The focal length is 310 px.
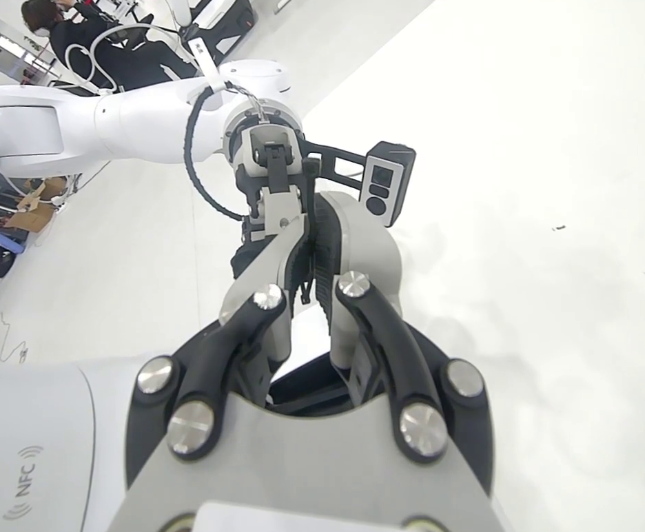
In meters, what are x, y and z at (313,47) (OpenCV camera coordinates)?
(-0.061, -1.490, 1.848)

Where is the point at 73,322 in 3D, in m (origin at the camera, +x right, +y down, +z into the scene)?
(-1.950, 0.415, 2.455)

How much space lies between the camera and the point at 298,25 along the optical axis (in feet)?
6.610

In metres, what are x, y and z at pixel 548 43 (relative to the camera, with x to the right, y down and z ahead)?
(0.321, -0.315, 0.395)

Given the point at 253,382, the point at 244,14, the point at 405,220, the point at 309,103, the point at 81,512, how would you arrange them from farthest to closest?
the point at 244,14 > the point at 309,103 > the point at 405,220 > the point at 81,512 > the point at 253,382

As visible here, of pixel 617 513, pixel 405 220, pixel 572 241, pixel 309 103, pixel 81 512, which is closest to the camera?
pixel 81 512

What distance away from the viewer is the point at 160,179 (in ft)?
7.840

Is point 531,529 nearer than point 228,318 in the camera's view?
No

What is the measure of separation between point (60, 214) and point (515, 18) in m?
4.681

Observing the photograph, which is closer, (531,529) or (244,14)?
(531,529)

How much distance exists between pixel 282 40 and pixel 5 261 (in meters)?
4.410

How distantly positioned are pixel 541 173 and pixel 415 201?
15.4 centimetres

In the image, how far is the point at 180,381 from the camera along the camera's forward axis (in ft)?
0.244

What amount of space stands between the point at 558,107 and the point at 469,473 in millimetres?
481

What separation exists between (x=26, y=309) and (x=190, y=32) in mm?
3147

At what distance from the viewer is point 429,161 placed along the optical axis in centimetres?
45.3

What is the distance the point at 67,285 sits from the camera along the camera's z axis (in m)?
2.736

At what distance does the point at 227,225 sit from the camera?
175.0 centimetres

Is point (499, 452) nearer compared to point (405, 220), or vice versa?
point (499, 452)

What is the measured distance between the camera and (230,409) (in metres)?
0.069

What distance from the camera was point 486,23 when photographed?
1.489ft

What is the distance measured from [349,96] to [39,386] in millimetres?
617

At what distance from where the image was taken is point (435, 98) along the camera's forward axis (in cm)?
47.2
